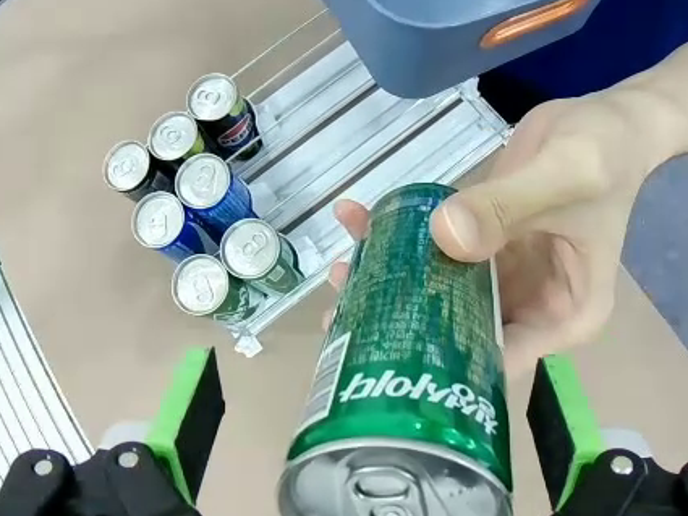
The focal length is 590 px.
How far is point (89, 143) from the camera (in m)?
0.686
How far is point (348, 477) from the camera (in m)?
0.105
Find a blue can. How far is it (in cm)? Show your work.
Location: (211, 190)
Endpoints: (193, 212), (235, 177)
Size in the image = sqrt((235 - 193)^2 + (212 - 177)^2) = 55 px
Physical size ≈ 4.9 cm
Depth = focal length * physical size / size in the image = 590 * 4.9 / 55 = 52.6 cm
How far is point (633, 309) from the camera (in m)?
0.577
